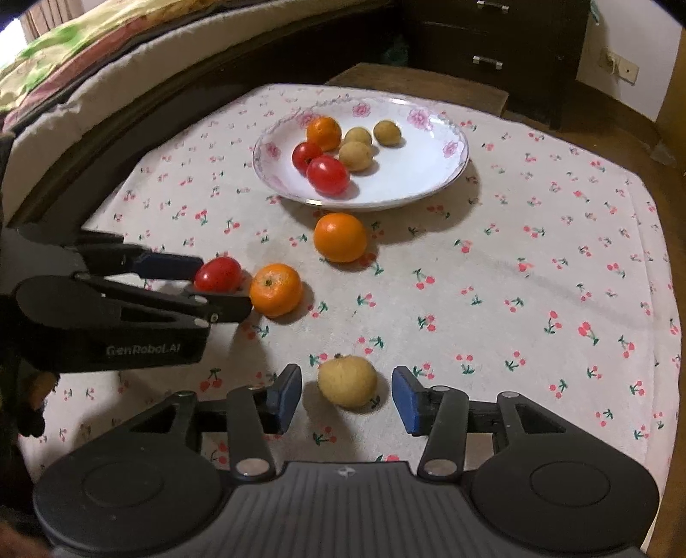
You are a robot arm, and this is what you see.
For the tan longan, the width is twenty-eight millimetres.
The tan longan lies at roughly one hundred thirty-six millimetres from the camera.
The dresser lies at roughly six hundred seventy-one millimetres from the camera.
